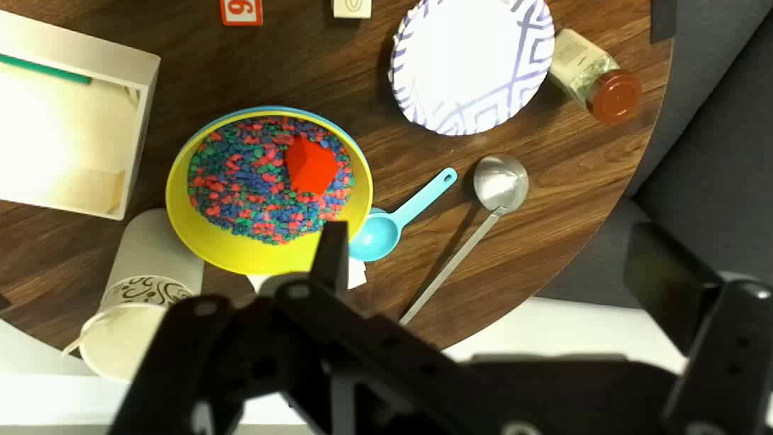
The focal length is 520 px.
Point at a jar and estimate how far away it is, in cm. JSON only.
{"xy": [600, 85], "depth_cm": 42.7}
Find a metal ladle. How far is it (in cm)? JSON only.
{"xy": [499, 175], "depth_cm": 54.3}
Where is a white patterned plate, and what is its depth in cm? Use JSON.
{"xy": [474, 39], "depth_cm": 47.9}
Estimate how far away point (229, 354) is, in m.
0.11
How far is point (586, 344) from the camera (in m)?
1.56
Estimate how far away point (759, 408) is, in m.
0.07
